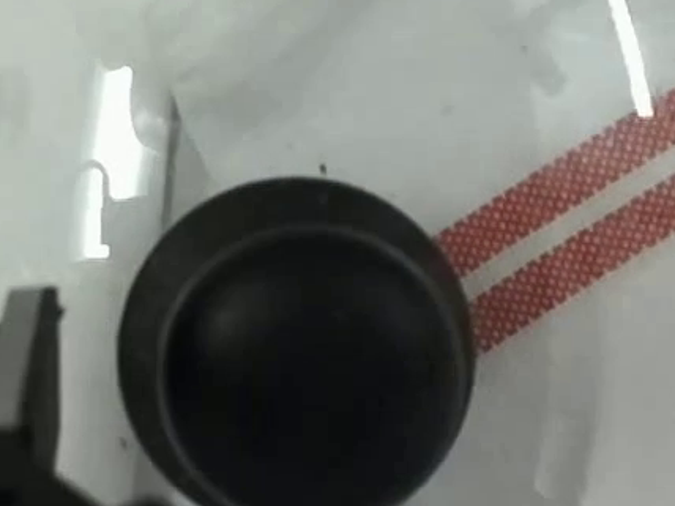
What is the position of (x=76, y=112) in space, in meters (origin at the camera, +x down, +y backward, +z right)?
(-0.028, -0.225, -0.052)

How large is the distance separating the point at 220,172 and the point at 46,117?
36 mm

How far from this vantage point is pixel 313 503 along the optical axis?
0.617 feet

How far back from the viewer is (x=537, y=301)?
24.4 cm

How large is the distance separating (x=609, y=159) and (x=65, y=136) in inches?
4.33

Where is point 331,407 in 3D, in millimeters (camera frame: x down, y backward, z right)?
(24, -186, -1)

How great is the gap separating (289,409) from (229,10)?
3.44 inches

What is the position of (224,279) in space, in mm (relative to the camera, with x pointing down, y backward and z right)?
(4, -184, -18)

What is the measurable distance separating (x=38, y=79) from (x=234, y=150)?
4.2cm

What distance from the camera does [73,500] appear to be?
0.108m

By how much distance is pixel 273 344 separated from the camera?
184mm

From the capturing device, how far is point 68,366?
22.7cm

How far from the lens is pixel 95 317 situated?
0.744 feet

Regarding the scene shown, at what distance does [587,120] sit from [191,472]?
112 millimetres

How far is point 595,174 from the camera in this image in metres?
0.244

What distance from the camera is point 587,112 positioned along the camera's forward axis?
0.244 meters

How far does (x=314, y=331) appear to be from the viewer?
18.5cm
